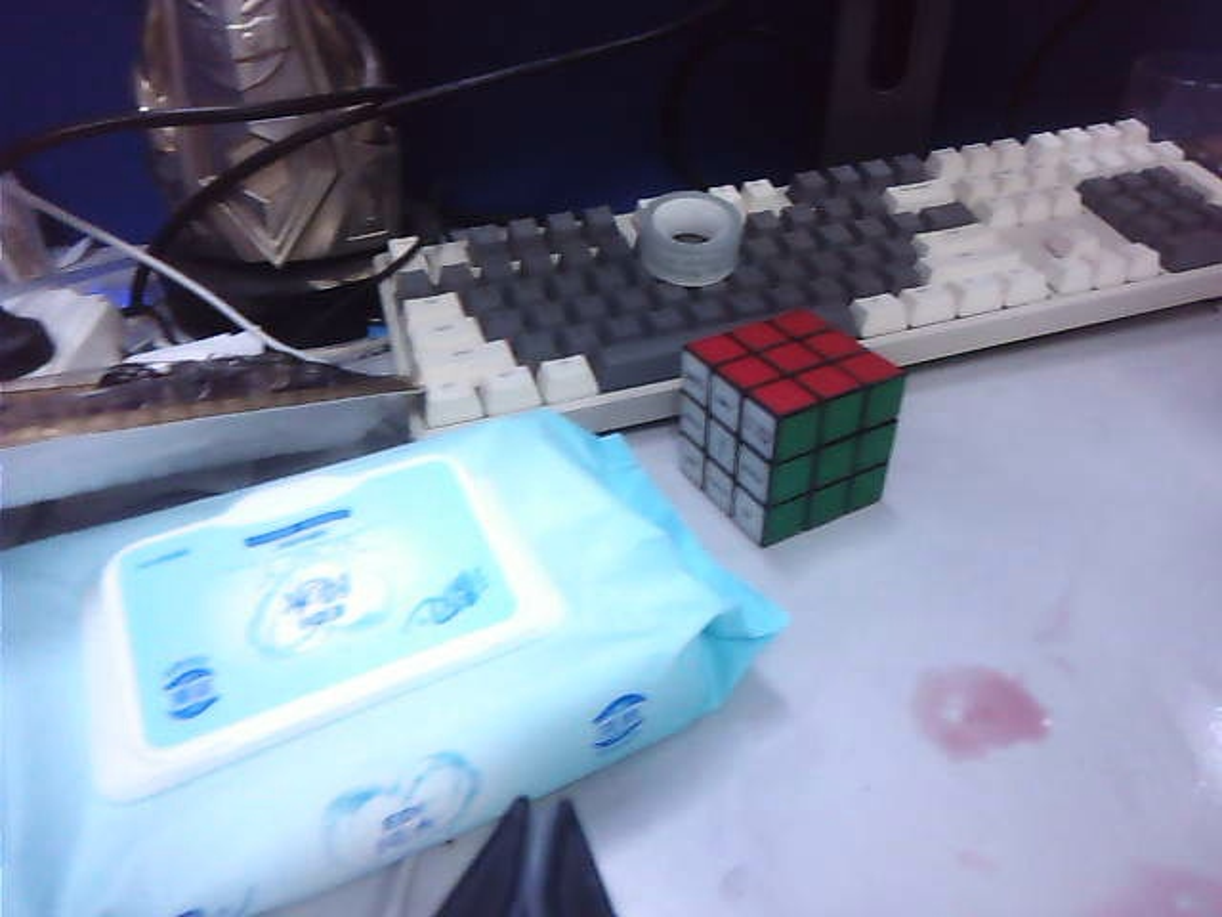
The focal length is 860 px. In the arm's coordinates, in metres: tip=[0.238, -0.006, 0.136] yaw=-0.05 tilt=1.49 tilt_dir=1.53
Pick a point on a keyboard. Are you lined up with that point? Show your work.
Keyboard: pixel (978, 247)
Going straight down, the gripper lands: below the picture
Offset right in the picture ~ 0.168 m
Offset up in the picture ~ 0.349 m
Picture right, in the arm's axes = (cos(yaw), sin(yaw)) = (cos(-0.05), sin(-0.05)) = (0.999, -0.050)
Picture up, in the arm's axes = (-sin(yaw), cos(yaw)) = (0.050, 0.999)
Move = offset right * picture right + offset up * picture up = 0.168 * (0.999, -0.050) + 0.349 * (0.050, 0.999) = (0.185, 0.340) m
Target = tip + move = (0.238, -0.006) + (0.185, 0.340) = (0.423, 0.334) m
Distance to move = sqrt(0.185**2 + 0.340**2) = 0.387 m
Lined up (within 0.02 m)? 0.387 >= 0.02, so no
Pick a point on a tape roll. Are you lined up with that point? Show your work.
Tape roll: pixel (690, 237)
Going straight down, the gripper lands: below the picture
Offset right in the picture ~ 0.031 m
Offset up in the picture ~ 0.346 m
Picture right, in the arm's axes = (cos(yaw), sin(yaw)) = (cos(-0.05), sin(-0.05)) = (0.999, -0.050)
Picture up, in the arm's axes = (-sin(yaw), cos(yaw)) = (0.050, 0.999)
Move = offset right * picture right + offset up * picture up = 0.031 * (0.999, -0.050) + 0.346 * (0.050, 0.999) = (0.048, 0.344) m
Target = tip + move = (0.238, -0.006) + (0.048, 0.344) = (0.286, 0.338) m
Distance to move = sqrt(0.048**2 + 0.344**2) = 0.347 m
Lined up (within 0.02 m)? 0.347 >= 0.02, so no
